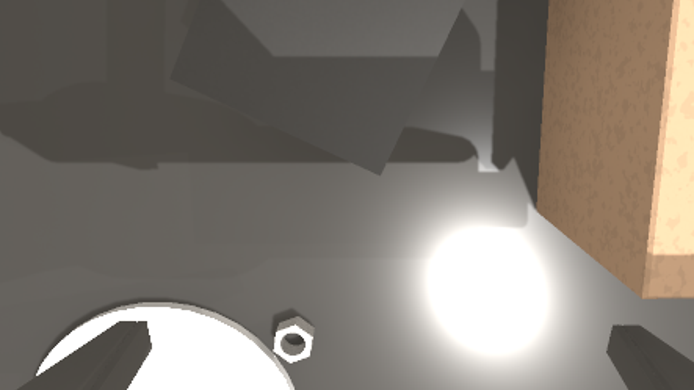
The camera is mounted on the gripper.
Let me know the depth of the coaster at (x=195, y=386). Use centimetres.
18.5 cm.
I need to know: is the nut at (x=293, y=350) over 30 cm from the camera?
No.
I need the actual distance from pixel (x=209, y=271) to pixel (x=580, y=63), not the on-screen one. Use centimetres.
13.8 cm.
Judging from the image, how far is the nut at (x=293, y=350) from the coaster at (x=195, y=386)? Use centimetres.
3.9 cm.
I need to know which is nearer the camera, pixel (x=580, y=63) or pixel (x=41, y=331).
Pixel (x=580, y=63).
